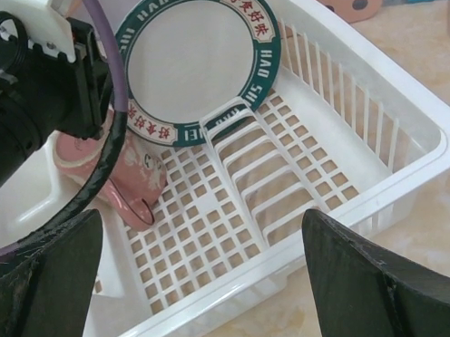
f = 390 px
Q: in the frame, does the dish rack at (349, 137) sit left or right of the pink cup at (133, 189)?
A) left B) right
A: B
Q: Which vertical direction in the frame gets the dish rack at (349, 137) over to the pink cup at (133, 189)?
A) up B) down
A: B
